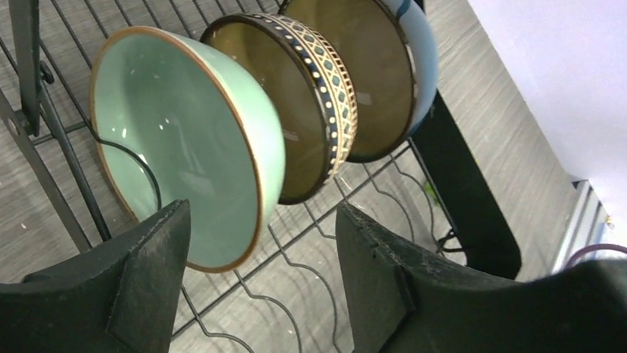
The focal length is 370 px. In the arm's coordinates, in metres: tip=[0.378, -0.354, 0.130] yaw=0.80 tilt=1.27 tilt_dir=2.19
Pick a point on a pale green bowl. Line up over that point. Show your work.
Pale green bowl: at (155, 97)
Going straight down, the gripper lands at: (262, 210)
Gap right in the picture ≈ -0.038 m
Gap up in the picture ≈ 0.066 m
Picture right, in the arm's axes = (cos(yaw), sin(yaw)) = (cos(0.80), sin(0.80)) = (0.697, 0.717)
Picture up, in the arm's axes = (-sin(yaw), cos(yaw)) = (-0.717, 0.697)
Move = gap right · picture right + gap up · picture up = -0.038 · (0.697, 0.717) + 0.066 · (-0.717, 0.697) = (-0.074, 0.019) m
New position = tip + move = (0.378, -0.354) + (-0.074, 0.019) = (0.304, -0.335) m
Length of the move = √((-0.074)² + 0.019²) = 0.076 m
Already lined up (within 0.02 m)? 0.076 ≥ 0.02, so no
